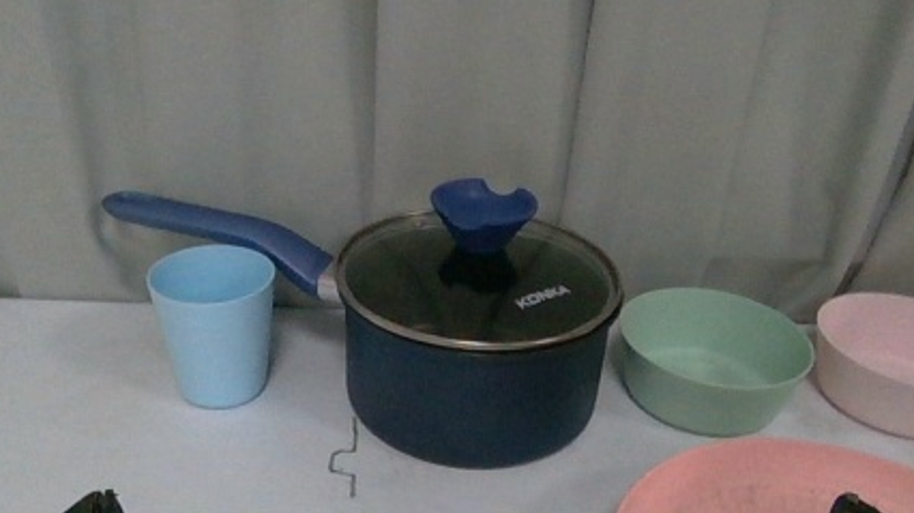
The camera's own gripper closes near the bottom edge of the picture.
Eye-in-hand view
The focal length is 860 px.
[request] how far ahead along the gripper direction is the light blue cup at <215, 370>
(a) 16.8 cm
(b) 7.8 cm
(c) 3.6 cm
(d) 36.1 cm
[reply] d
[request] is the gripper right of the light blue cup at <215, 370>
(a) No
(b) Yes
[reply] b
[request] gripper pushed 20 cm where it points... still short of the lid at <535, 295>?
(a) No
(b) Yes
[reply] b
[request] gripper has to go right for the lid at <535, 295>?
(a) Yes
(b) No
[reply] a
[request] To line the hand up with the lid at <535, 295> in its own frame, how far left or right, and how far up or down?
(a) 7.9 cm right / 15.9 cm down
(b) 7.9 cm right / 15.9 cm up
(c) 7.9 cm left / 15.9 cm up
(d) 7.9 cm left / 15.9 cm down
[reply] a
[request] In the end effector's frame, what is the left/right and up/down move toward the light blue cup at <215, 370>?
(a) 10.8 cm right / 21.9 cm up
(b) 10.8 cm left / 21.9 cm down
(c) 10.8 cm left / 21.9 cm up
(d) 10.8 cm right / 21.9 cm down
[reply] b
